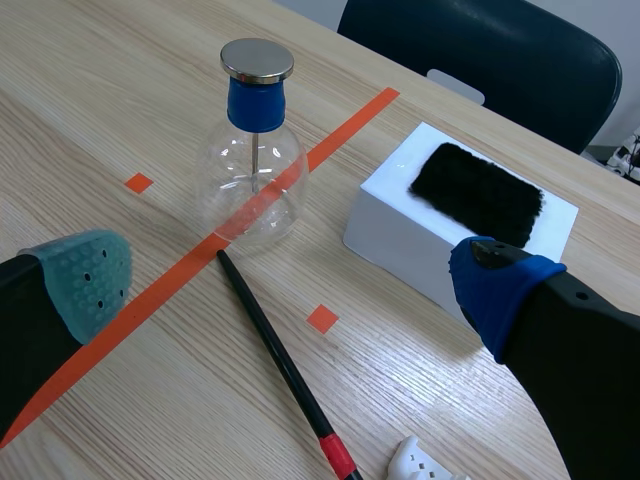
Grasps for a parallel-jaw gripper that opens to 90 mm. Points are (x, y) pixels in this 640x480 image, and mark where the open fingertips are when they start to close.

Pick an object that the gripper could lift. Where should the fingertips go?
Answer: [[204, 107], [304, 113]]

